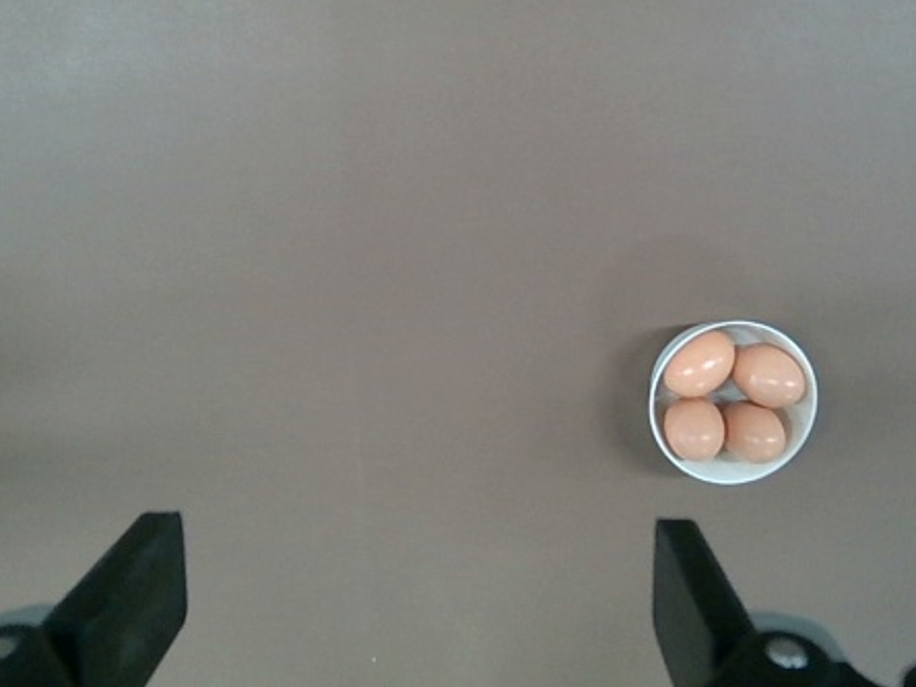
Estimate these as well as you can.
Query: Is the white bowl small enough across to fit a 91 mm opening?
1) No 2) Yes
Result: 1
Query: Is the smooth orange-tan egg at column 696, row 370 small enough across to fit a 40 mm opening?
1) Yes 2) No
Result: 2
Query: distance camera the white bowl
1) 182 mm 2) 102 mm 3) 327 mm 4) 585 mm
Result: 4
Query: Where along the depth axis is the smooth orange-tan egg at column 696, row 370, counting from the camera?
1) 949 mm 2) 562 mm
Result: 2
